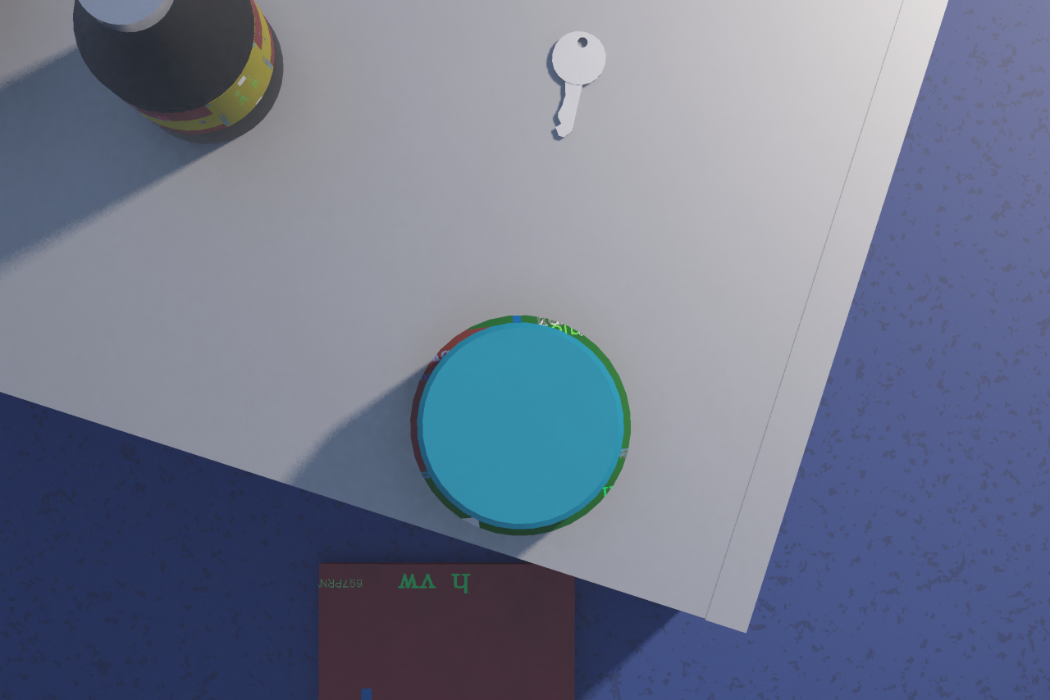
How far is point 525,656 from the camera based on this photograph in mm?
1320

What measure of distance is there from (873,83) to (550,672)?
37.2 centimetres

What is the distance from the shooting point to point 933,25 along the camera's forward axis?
3.552 feet

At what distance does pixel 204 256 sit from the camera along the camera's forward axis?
1.081m

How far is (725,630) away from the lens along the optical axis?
4.377ft

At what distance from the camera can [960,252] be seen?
4.388ft

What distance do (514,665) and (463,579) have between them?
1.90 inches

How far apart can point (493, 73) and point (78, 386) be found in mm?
203

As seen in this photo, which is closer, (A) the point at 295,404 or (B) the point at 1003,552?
(A) the point at 295,404

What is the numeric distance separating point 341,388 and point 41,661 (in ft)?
1.081

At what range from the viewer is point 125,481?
1335 millimetres

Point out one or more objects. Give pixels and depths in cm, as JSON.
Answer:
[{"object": "jar", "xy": [520, 425], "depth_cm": 98.5}]

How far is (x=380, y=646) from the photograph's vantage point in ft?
4.333

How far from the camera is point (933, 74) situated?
4.394 feet

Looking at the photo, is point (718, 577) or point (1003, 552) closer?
point (718, 577)

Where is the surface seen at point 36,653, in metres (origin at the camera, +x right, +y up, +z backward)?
(-0.236, -0.147, -1.334)

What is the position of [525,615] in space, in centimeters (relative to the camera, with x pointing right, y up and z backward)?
(0.0, -12.7, -132.1)
